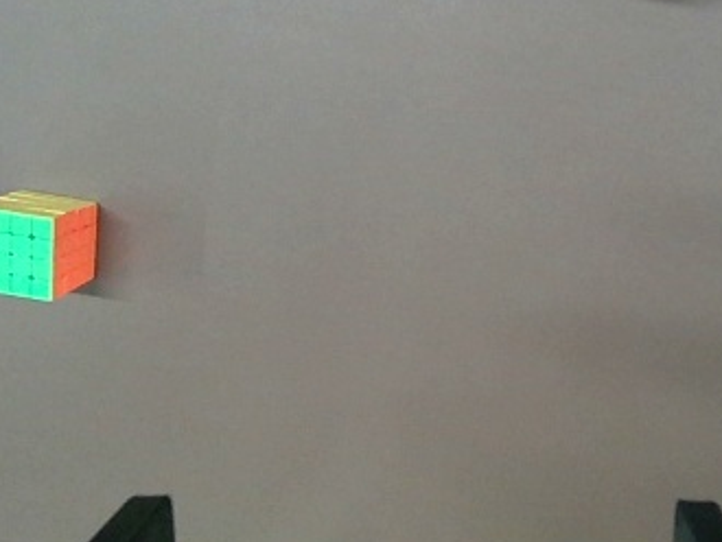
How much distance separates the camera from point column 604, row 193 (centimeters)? About 57.1 centimeters
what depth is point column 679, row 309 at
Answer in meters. About 0.582 meters
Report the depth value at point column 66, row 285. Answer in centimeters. About 62.9 centimeters
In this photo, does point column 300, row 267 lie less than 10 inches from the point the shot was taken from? No
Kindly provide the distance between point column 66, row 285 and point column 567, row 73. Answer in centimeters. About 37.9 centimeters
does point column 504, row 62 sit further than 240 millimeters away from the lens Yes
